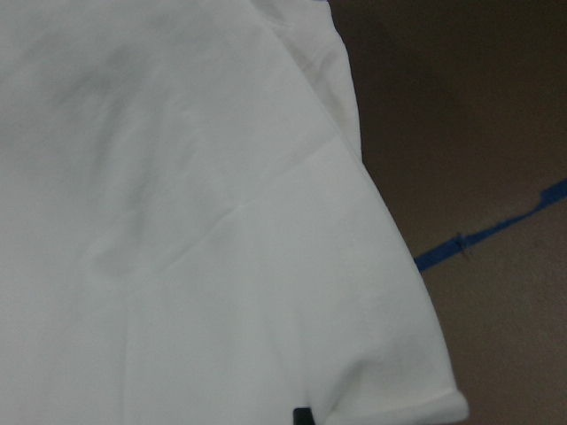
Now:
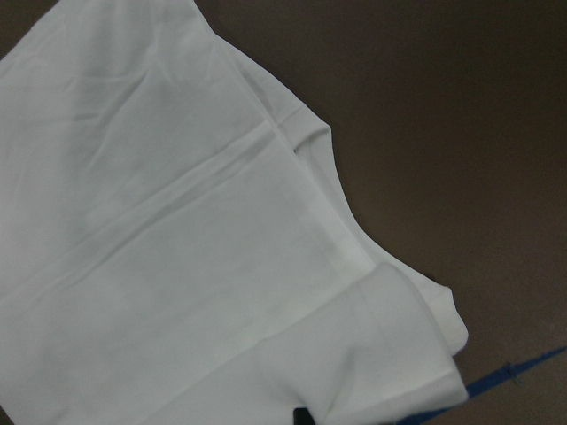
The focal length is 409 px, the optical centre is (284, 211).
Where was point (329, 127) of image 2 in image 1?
out of view
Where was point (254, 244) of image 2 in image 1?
[157, 86]
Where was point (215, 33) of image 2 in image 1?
out of view
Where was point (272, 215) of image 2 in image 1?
[178, 47]
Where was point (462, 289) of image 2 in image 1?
[408, 142]
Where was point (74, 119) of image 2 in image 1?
out of view
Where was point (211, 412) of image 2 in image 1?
[105, 294]
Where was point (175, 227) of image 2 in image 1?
[57, 63]
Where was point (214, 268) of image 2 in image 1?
[108, 117]
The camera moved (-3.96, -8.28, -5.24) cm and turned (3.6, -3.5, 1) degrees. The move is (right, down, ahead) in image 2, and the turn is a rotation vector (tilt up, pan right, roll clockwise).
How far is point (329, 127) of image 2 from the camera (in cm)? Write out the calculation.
Match in image 1: out of view, so can't triangulate
Estimated depth: about 29.2 cm
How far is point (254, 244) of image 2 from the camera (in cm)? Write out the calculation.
Match in image 1: (157, 86)
Lens distortion: small
Without the rotation = (157, 86) rotated by (-3.6, 3.5, -1) degrees = (184, 117)
Parallax in y = 117 - 244 = -127 px
Pixels from centre = 117 - 211 = -94 px
Depth = (focal length * move down - pixels from centre * move ahead) / parallax = (409 * (-8.28) - (-94) * (-5.24)) / (-127) = (-3386.52 - 492.56) / (-127) = -3879.08 / (-127) = 30.5 cm
